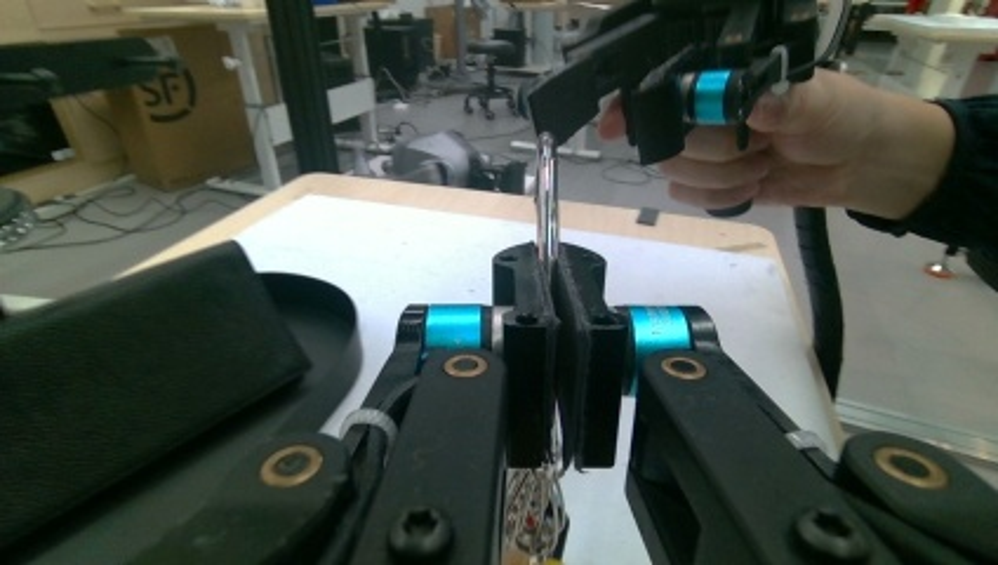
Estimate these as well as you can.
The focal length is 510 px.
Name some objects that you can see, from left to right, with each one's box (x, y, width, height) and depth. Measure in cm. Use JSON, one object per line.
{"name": "black case", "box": [0, 242, 308, 309], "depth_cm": 25.3}
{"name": "cardboard box", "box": [108, 26, 146, 165], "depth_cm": 215.6}
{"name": "white desk", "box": [127, 2, 264, 189], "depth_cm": 197.1}
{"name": "white desk", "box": [146, 174, 697, 391], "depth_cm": 48.3}
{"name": "black office chair", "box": [464, 40, 51, 80], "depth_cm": 335.7}

